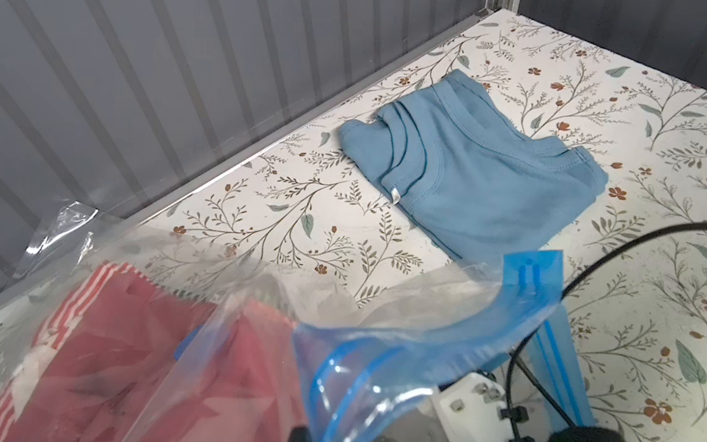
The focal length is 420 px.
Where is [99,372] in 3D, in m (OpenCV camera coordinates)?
(-0.221, 0.123, 0.344)

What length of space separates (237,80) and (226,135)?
7.2 cm

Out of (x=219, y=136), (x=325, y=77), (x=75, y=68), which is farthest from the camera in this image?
(x=325, y=77)

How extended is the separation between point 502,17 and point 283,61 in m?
0.367

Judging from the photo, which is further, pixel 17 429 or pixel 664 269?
pixel 664 269

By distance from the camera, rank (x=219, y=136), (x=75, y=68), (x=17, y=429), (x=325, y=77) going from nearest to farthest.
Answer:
(x=17, y=429)
(x=75, y=68)
(x=219, y=136)
(x=325, y=77)

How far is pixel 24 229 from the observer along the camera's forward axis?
0.440 meters

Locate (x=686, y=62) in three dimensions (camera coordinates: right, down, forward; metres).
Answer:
(0.425, -0.193, 0.580)

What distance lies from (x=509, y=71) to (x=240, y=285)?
0.447 meters

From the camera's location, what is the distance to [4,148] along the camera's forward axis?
0.383 meters

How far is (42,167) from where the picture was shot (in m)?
0.416

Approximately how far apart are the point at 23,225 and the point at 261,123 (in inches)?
12.10

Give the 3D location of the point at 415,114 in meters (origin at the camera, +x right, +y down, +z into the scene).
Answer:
(0.073, -0.123, 0.520)

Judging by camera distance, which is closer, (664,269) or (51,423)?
(51,423)

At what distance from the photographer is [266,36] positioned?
498 millimetres

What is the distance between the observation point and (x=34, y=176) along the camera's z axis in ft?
1.366

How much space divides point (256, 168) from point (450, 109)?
0.253m

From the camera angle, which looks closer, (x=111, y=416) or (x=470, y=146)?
(x=111, y=416)

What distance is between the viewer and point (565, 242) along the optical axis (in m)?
0.427

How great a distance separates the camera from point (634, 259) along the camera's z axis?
409mm

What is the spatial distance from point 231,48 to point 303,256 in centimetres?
24.8

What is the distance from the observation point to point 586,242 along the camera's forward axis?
0.426m

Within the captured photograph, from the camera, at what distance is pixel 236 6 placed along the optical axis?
1.492 feet
